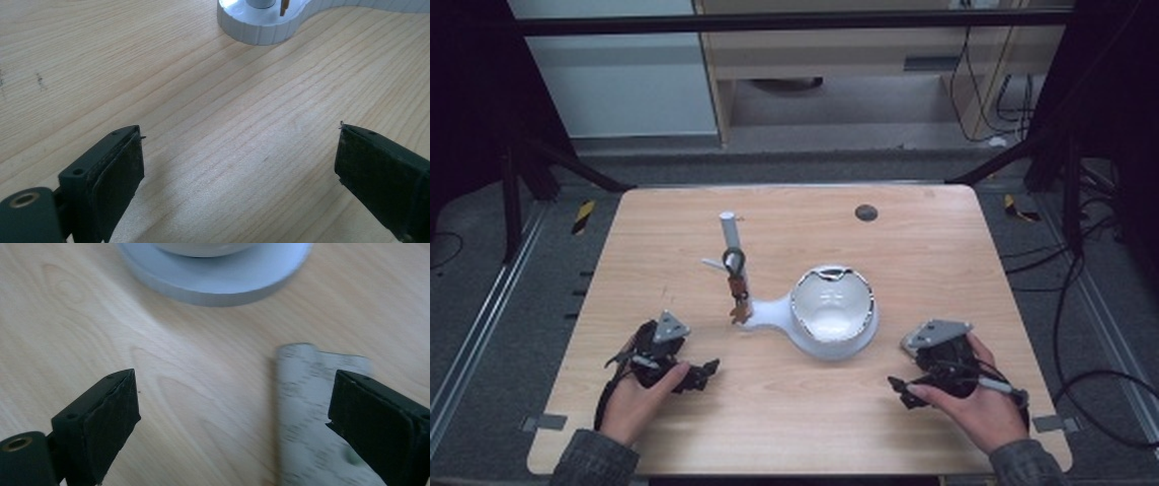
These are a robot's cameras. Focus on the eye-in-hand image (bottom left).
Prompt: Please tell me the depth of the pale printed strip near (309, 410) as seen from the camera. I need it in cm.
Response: 11.9 cm

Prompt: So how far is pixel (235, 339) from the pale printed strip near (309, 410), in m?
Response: 0.068 m

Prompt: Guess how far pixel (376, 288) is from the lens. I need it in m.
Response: 0.186 m

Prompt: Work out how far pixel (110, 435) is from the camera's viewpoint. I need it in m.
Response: 0.070 m

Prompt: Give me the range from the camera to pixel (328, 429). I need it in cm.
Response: 11.5 cm

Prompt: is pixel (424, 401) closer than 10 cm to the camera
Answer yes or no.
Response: no

